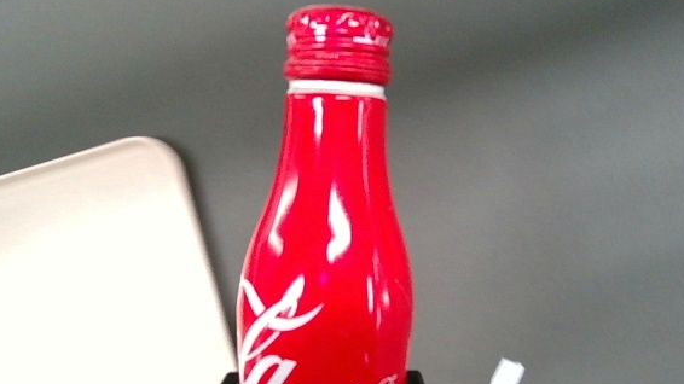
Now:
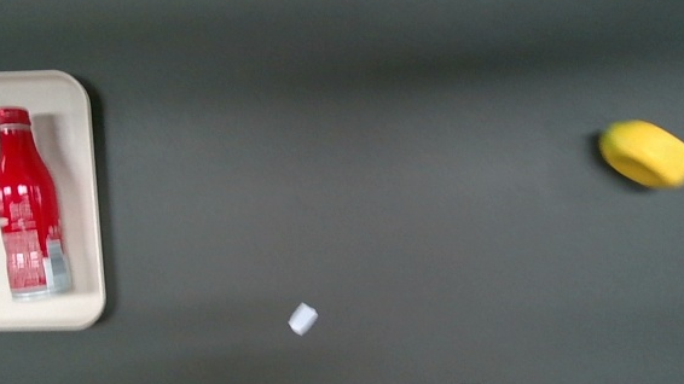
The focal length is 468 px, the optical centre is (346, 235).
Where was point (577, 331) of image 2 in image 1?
out of view
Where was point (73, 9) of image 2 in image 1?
[137, 51]
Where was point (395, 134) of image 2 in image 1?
[586, 108]
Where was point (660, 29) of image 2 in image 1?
out of view
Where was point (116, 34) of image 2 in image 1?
[196, 68]
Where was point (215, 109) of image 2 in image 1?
hidden
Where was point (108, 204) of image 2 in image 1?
[229, 284]
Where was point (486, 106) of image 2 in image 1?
out of view
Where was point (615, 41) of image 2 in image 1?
out of view
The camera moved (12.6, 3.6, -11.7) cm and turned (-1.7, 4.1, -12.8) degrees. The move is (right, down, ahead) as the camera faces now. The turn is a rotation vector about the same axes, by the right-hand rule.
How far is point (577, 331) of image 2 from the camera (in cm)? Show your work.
Same point in image 1: out of view, so can't triangulate
Estimated depth ≈ 49.4 cm
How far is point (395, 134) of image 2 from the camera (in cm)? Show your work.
Same point in image 1: (586, 108)
Lens distortion: small
Without the rotation = (586, 108) rotated by (1.7, -4.1, 12.8) degrees = (569, 149)
Parallax in x = 569 − 395 = 174 px
Pixels from centre = 569 − 346 = 223 px
Depth = (focal length × move right − pixels from centre × move ahead) / parallax = (468 × 12.6 − 223 × (-11.7)) / 174 = (5896.8 − (-2609.1)) / 174 = 8505.9 / 174 = 48.9 cm
